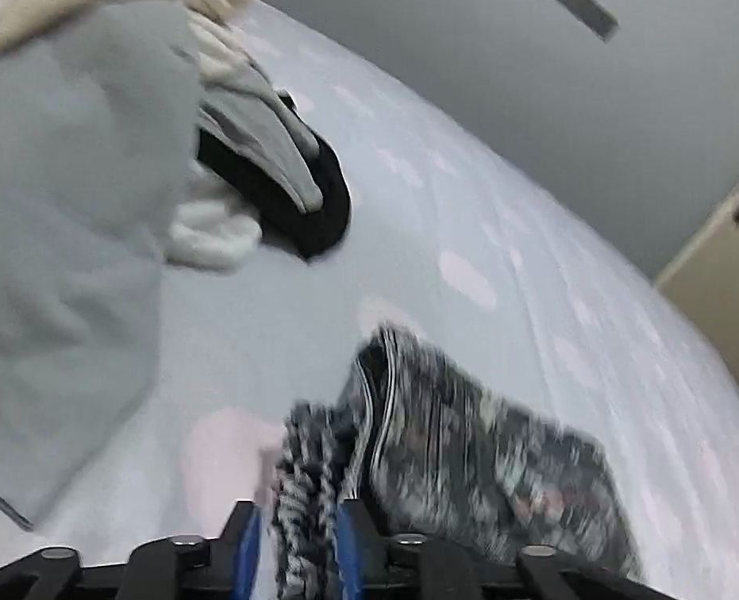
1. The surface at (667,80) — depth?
Approx. 1.859 m.
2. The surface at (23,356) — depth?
Approx. 0.169 m.
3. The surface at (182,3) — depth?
Approx. 0.277 m.
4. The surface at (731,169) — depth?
Approx. 1.935 m.
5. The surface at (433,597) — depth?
Approx. 0.077 m.
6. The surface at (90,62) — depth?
Approx. 0.214 m.
